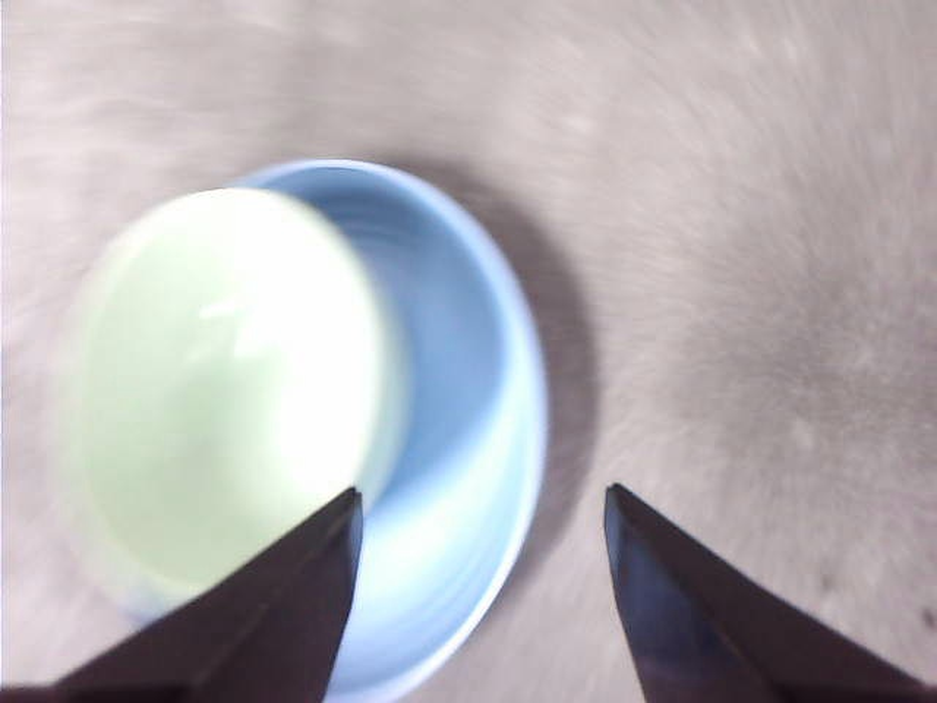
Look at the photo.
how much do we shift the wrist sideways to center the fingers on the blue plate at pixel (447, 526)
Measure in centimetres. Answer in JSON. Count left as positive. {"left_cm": 1.2}
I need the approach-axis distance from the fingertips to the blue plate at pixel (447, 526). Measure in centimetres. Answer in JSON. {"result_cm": 8.5}
